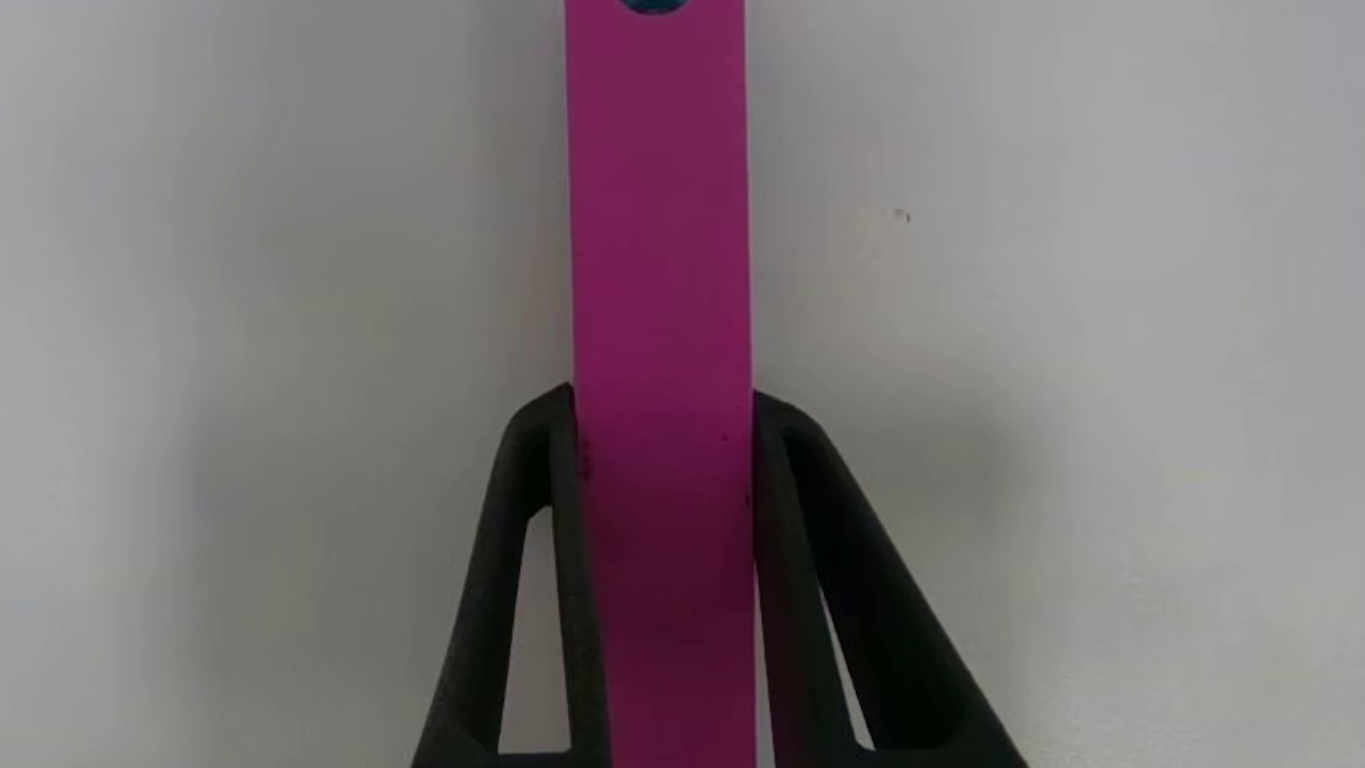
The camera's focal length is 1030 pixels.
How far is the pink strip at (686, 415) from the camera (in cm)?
10.8
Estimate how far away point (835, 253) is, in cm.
12.8
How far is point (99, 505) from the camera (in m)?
0.13
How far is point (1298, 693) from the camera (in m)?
0.13
